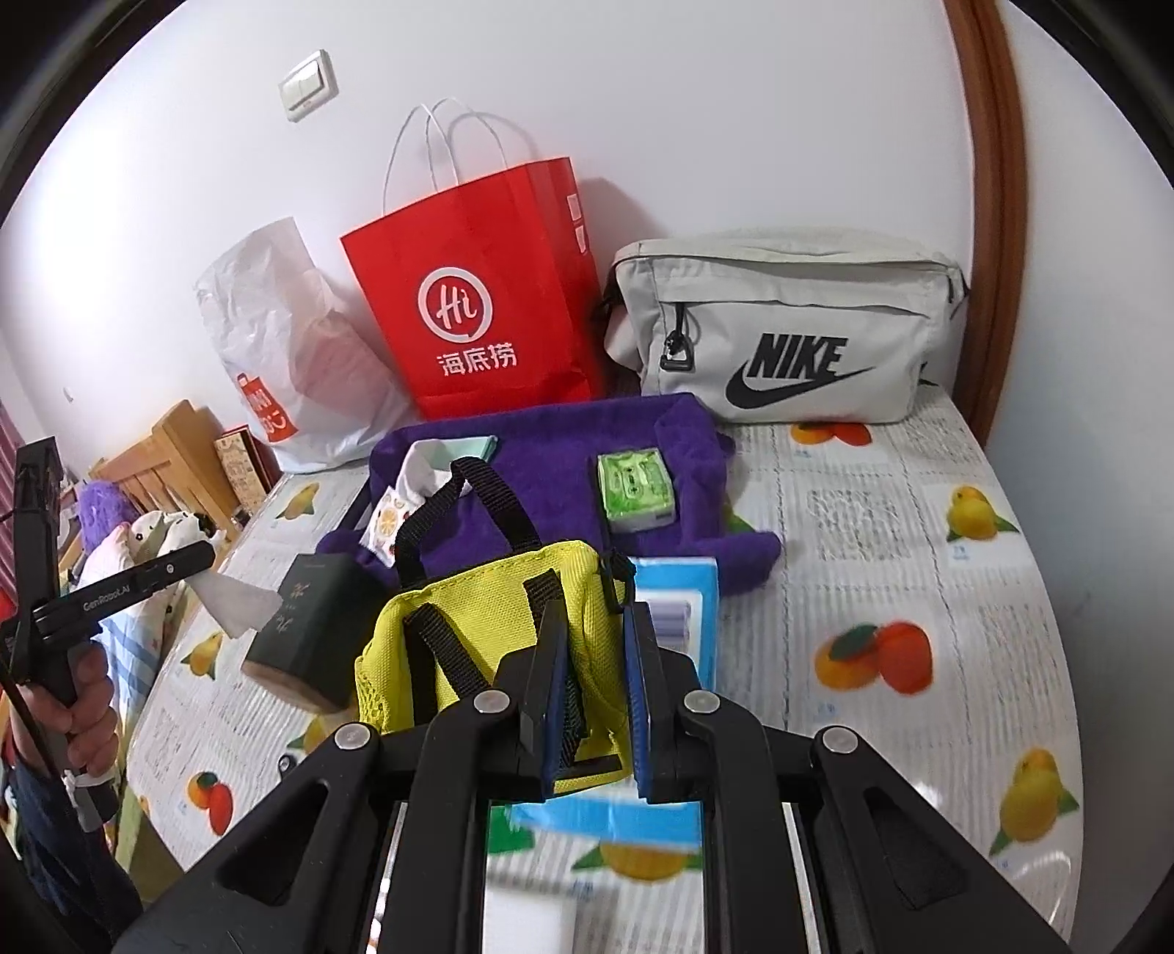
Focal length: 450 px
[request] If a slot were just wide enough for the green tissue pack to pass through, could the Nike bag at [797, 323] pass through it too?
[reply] no
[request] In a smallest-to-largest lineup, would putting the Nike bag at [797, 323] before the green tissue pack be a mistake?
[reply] yes
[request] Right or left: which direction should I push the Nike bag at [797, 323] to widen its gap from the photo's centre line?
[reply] right
